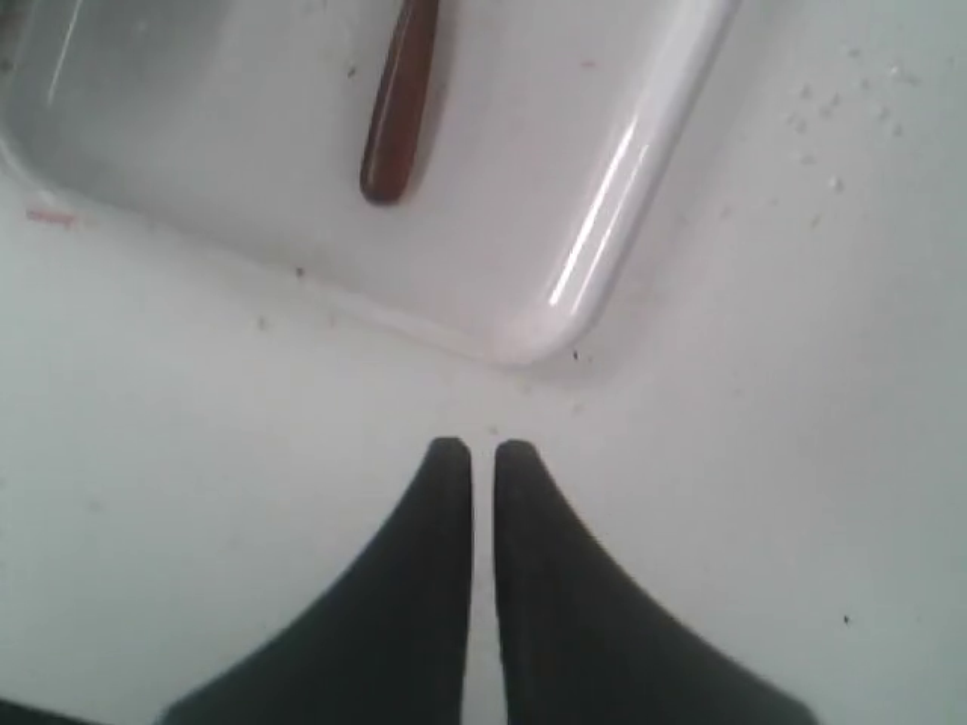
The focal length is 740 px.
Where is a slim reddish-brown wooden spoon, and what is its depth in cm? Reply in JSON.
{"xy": [398, 114], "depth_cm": 25.2}
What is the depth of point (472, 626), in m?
0.29
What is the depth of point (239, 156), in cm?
25.1
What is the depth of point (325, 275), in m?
0.26
